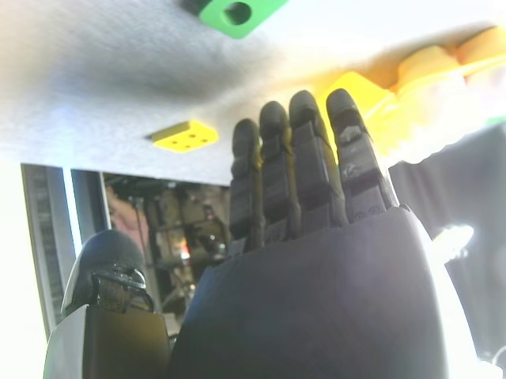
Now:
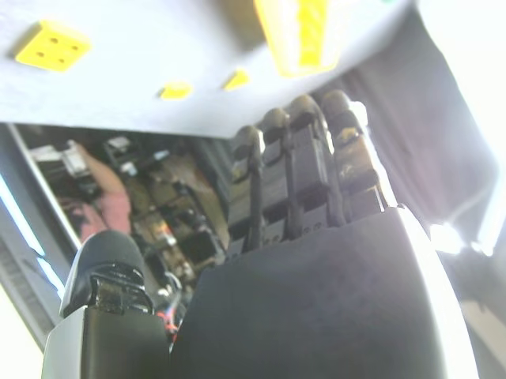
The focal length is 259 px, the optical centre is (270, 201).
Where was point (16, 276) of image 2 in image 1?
[57, 299]
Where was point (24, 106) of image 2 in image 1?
[132, 164]
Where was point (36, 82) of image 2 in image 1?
[154, 153]
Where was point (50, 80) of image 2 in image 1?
[166, 152]
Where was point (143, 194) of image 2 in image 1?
[174, 208]
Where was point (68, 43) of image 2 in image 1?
[201, 138]
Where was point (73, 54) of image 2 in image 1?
[200, 144]
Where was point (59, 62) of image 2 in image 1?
[185, 147]
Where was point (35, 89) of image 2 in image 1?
[150, 156]
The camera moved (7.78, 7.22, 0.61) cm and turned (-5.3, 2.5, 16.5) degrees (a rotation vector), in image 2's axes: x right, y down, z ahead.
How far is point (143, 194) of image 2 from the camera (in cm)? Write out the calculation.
Same point in image 1: (174, 208)
Lens distortion: small
Without the rotation = (174, 208) rotated by (5.3, -2.5, -16.5) degrees = (164, 213)
Parallax in x = 164 - 143 = 21 px
Pixels from centre = 164 - 270 = -106 px
Depth = (focal length * move right - pixels from centre * move ahead) / parallax = (259 * 7.78 - (-106) * 0.61) / 21 = (2015.02 - (-64.66)) / 21 = 2079.68 / 21 = 99.0 cm
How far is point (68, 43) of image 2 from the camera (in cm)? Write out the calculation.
Same point in image 1: (201, 138)
Lens distortion: small
Without the rotation = (201, 138) rotated by (5.3, -2.5, -16.5) degrees = (168, 136)
Parallax in x = 168 - 68 = 100 px
Pixels from centre = 168 - 270 = -102 px
Depth = (focal length * move right - pixels from centre * move ahead) / parallax = (259 * 7.78 - (-102) * 0.61) / 100 = (2015.02 - (-62.22)) / 100 = 2077.24 / 100 = 20.8 cm
